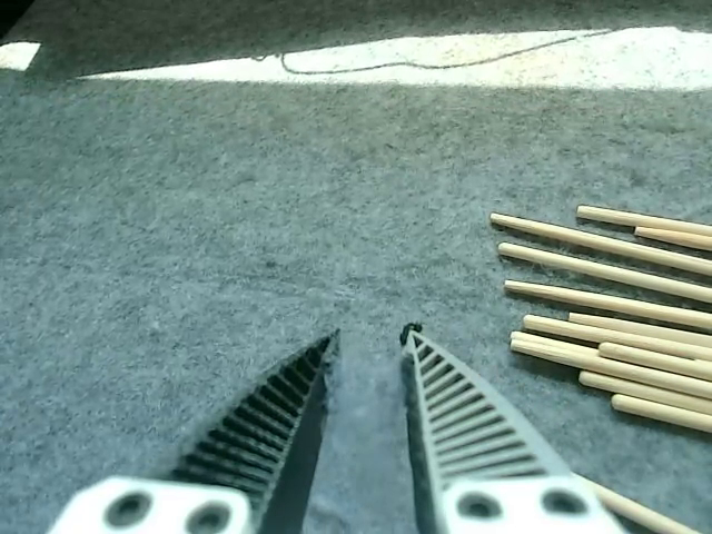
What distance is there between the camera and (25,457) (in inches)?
8.54

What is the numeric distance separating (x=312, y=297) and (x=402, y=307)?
43 mm

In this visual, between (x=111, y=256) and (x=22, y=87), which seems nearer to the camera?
(x=111, y=256)

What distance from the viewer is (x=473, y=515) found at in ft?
0.241

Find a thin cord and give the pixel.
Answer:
(423, 67)

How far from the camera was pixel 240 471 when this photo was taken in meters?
0.088

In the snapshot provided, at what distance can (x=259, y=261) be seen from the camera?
25.2 centimetres

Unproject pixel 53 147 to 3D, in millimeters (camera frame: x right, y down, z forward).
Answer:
(-207, -82, 346)

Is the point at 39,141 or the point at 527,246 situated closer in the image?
the point at 527,246

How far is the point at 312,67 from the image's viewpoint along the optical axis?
337 mm

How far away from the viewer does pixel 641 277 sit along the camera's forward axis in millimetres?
200

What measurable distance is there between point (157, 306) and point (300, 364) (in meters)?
0.151

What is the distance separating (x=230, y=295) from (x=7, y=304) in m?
0.130

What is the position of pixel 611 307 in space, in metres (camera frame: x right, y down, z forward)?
(0.100, 0.016, 0.198)

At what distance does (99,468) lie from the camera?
208 mm

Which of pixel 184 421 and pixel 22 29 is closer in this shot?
pixel 184 421

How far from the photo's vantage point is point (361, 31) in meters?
0.348

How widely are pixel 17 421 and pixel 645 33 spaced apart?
384mm
